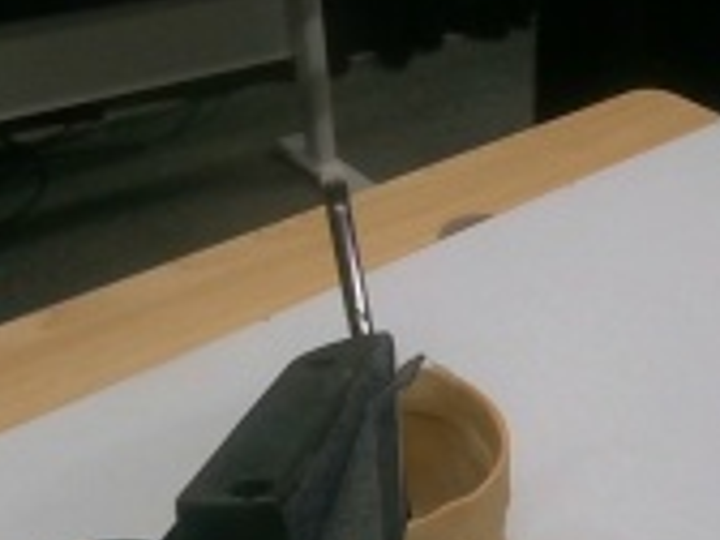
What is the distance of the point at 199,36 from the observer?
1.767 m

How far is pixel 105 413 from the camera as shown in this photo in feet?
1.322

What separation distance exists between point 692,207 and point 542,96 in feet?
3.564

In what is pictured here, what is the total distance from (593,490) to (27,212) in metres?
1.704

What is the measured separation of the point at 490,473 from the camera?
279 millimetres

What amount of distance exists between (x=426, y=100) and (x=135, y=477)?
2004 millimetres

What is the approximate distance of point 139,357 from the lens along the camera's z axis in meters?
0.463

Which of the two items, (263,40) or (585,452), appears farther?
(263,40)

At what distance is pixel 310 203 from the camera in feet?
6.207

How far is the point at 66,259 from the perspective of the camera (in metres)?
1.753

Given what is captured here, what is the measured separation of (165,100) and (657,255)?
185.6cm

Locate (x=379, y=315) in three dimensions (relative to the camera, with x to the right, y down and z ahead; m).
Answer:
(0.010, 0.022, 0.447)

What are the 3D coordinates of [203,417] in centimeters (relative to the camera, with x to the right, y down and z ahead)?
(-6.2, 6.1, 39.5)

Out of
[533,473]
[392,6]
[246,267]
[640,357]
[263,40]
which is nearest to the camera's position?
[533,473]

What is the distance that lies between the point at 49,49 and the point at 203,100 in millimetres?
650

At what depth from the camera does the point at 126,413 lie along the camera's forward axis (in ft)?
1.319

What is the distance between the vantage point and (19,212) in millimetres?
1895

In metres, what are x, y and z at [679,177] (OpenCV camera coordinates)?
(0.193, -0.057, 0.546)

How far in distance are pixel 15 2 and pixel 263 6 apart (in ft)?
1.298

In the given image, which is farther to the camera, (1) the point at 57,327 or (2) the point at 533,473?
(1) the point at 57,327

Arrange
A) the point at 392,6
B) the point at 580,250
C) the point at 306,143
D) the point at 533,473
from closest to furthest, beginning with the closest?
1. the point at 533,473
2. the point at 580,250
3. the point at 306,143
4. the point at 392,6

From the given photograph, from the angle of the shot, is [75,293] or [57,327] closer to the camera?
[57,327]

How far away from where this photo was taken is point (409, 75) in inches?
95.65
